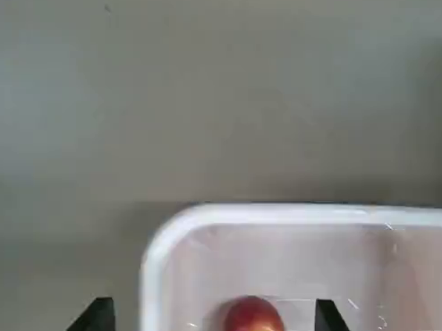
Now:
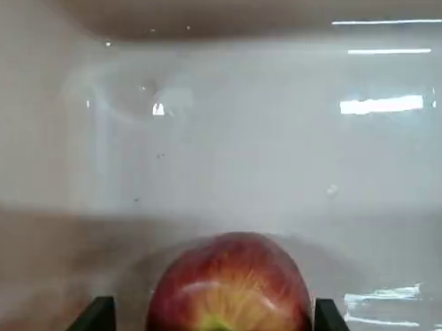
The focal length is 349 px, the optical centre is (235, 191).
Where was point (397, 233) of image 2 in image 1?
[313, 293]
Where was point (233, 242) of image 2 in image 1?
[254, 308]
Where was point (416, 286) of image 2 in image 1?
hidden
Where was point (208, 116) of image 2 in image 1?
[237, 246]
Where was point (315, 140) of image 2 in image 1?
[282, 257]
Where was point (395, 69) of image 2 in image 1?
[315, 228]
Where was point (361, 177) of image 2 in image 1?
[300, 271]
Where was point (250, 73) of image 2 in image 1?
[256, 228]
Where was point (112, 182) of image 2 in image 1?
[190, 275]
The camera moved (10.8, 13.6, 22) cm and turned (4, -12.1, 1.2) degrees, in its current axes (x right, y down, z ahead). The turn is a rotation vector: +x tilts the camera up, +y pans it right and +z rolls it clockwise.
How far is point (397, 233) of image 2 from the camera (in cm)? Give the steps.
In image 1: (313, 293)
Lens distortion: small
Corrected for the turn = (313, 293) rotated by (-4, 12.1, -1.2) degrees = (401, 326)
Shift in y = 326 − 233 = 93 px
Pixels from centre = 326 − 191 = 135 px
Depth = (focal length × move down − pixels from centre × move ahead) / shift = (349 × 13.6 − 135 × 22) / 93 = (4746.4 − 2970) / 93 = 1776.4 / 93 = 19.1 cm
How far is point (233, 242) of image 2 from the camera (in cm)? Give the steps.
In image 1: (254, 308)
Lens distortion: small
Corrected for the turn = (254, 308) rotated by (-4, 12.1, -1.2) degrees = (334, 339)
Shift in x = 334 − 233 = 101 px
Pixels from centre = 334 − 235 = 99 px
Depth = (focal length × move right − pixels from centre × move ahead) / shift = (349 × 10.8 − 99 × 22) / 101 = (3769.2 − 2178) / 101 = 1591.2 / 101 = 15.8 cm
